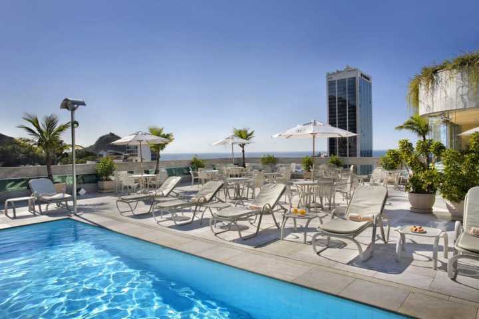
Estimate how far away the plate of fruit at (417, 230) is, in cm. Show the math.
Opposite edges: (410, 229), (425, 230)
True size ≈ 20.4 cm
Size in the image = √((425 − 410)² + (230 − 229)²) = 15 px
Focal length ≈ 310 px
Depth = focal length × true size / size in the image = 310 × 20.4 / 15 = 421.6 cm
